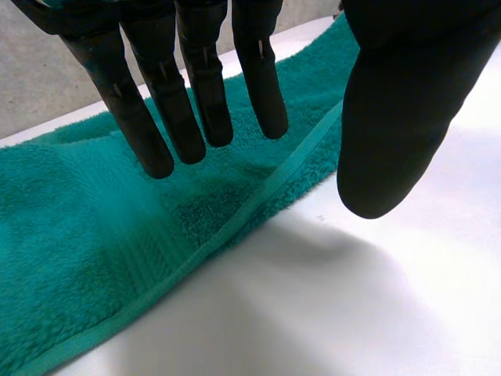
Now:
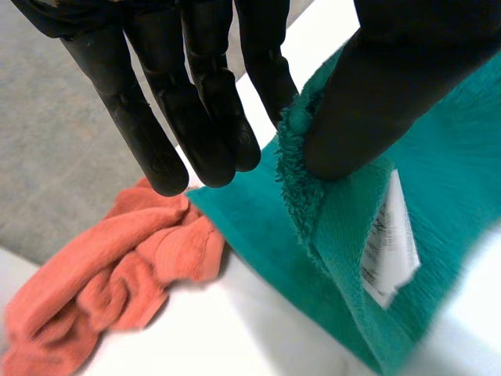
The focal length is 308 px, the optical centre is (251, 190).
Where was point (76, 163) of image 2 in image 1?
out of view
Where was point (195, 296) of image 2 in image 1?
out of view
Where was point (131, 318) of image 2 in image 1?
out of view
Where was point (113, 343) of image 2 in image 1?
out of view
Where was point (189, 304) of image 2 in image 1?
out of view
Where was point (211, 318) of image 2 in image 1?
out of view
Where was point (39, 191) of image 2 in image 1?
out of view
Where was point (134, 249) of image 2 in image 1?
out of view
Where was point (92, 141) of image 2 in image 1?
out of view
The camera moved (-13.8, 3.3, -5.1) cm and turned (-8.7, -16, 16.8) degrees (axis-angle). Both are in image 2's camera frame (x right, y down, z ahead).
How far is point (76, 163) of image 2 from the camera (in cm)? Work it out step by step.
Same point in image 1: out of view, so can't triangulate
Depth ~ 59.0 cm
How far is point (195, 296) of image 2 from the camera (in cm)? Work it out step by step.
Same point in image 1: out of view, so can't triangulate
Depth ~ 29.3 cm
